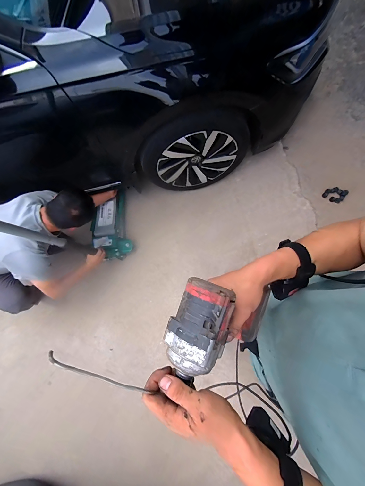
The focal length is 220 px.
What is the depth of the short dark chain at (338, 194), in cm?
139.1
